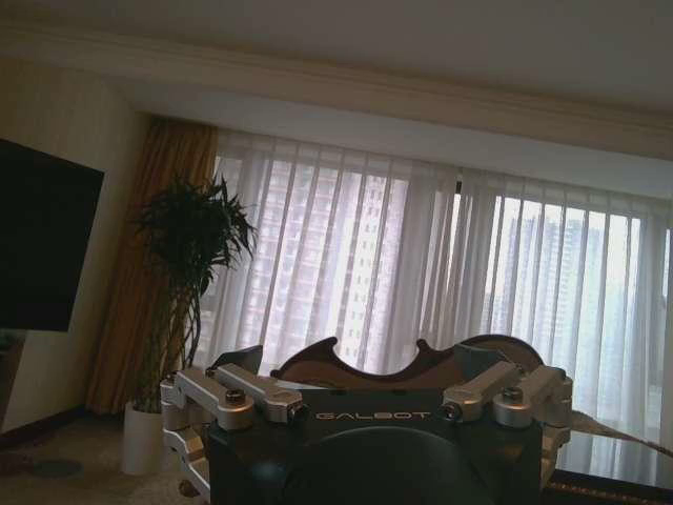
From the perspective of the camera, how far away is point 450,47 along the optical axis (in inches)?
80.91

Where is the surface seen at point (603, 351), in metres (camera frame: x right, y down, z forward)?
(2.000, 0.723, 3.114)

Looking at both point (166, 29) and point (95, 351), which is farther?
point (95, 351)

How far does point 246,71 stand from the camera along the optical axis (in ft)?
7.895

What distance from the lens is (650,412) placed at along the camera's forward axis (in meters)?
3.060

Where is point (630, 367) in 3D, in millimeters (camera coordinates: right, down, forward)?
(2197, 839, 3099)

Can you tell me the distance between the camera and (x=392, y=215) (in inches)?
126.86

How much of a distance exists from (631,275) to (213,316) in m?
3.231

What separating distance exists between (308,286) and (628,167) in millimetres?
2265

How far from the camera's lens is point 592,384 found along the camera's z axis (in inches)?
121.39

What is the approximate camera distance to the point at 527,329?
313.8cm

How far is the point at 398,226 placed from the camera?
10.539 ft

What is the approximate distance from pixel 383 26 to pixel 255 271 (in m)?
1.903

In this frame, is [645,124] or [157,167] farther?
[157,167]

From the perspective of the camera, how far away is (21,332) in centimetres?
229.3

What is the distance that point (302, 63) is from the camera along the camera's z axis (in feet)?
7.811

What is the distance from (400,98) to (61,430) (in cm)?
296.2

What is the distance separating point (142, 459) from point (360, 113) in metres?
2.292

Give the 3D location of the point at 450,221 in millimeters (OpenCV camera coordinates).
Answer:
(870, -273, 3229)

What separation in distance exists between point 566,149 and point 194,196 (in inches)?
86.96
